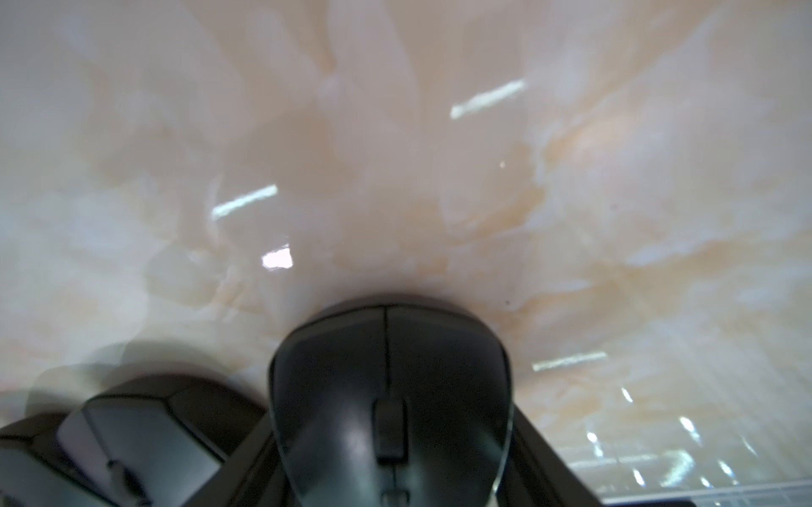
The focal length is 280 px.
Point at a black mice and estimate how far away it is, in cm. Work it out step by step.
Pixel: (435, 435)
Endpoints: (270, 401), (511, 401)
Apparent span = 511 − 270 = 241 px
True span ≈ 5.6 cm
Depth = focal length × true span ÷ apparent span = 280 × 5.6 ÷ 241 = 6.5 cm
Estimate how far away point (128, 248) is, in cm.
6.2
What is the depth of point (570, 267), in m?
0.064
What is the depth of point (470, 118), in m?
0.046
